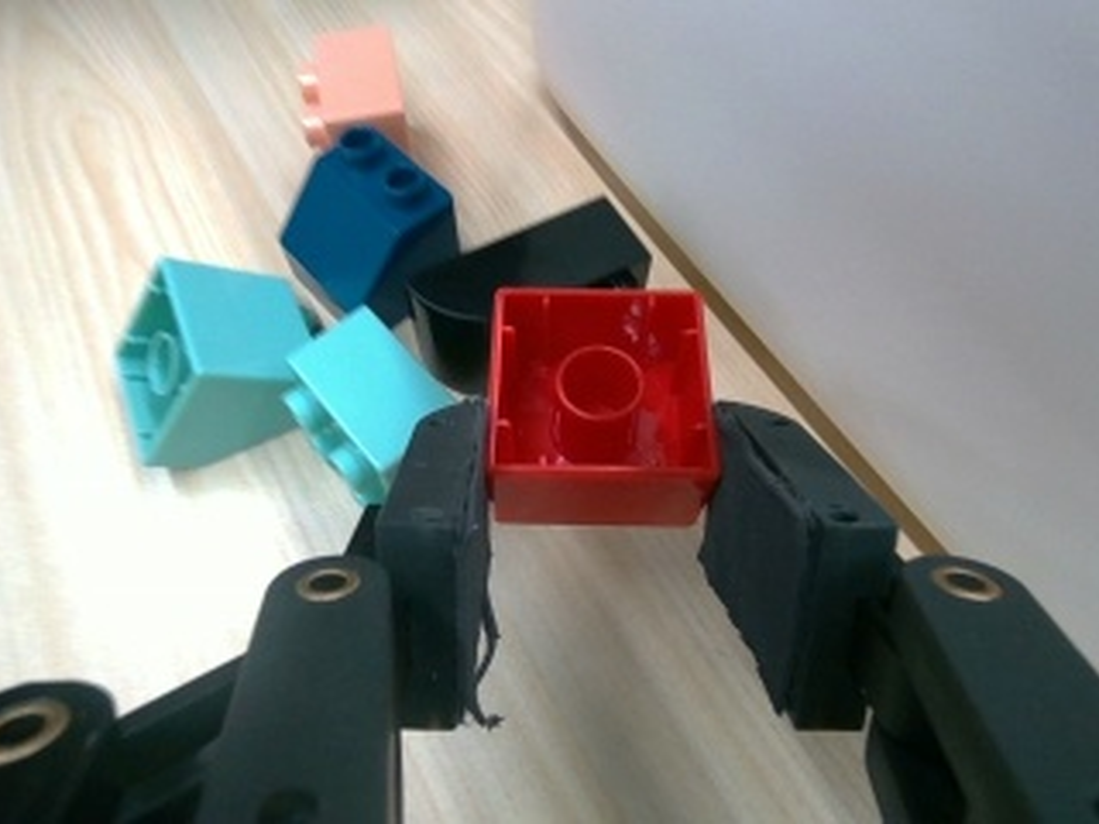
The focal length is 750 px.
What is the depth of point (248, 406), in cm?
15.3
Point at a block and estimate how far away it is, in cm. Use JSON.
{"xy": [602, 437], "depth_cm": 10.7}
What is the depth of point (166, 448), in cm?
15.2
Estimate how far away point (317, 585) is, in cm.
7.0
